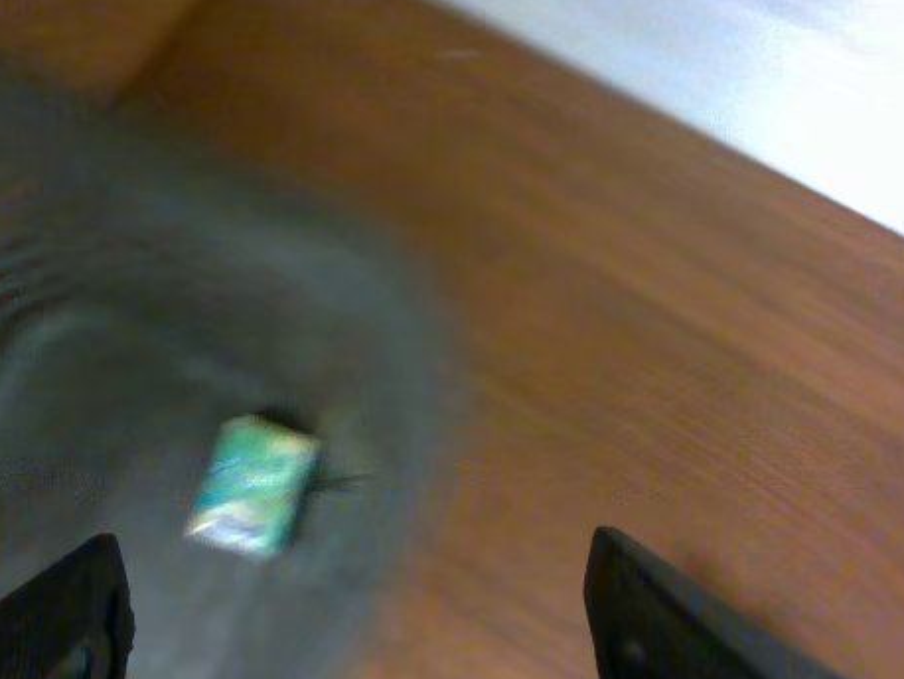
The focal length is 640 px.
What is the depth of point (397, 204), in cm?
50.3
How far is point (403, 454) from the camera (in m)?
0.455
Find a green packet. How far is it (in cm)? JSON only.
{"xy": [265, 454], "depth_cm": 40.2}
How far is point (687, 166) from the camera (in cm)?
51.5
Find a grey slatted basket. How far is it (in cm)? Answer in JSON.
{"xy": [32, 293], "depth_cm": 43.5}
